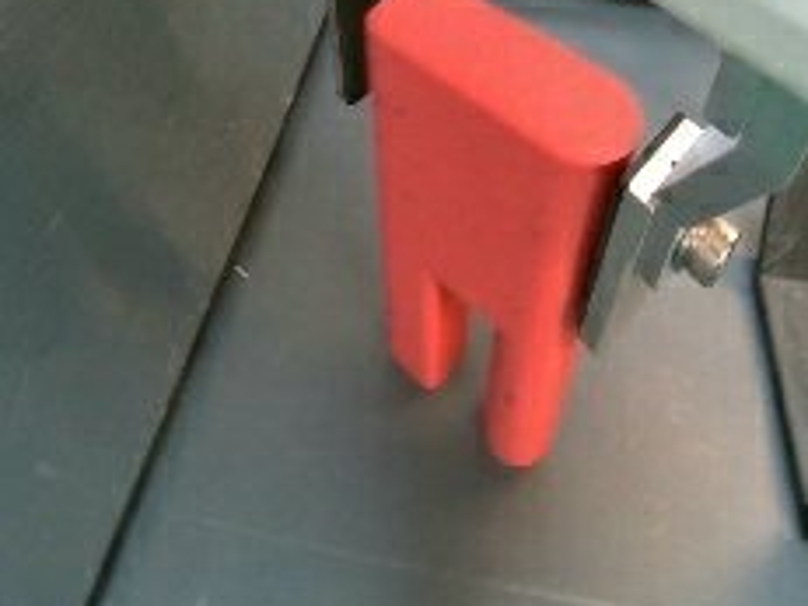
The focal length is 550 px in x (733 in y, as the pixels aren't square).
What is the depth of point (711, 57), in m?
0.292
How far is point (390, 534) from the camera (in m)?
0.172
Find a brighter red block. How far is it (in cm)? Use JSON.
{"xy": [501, 152], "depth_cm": 11.4}
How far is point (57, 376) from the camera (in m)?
0.159
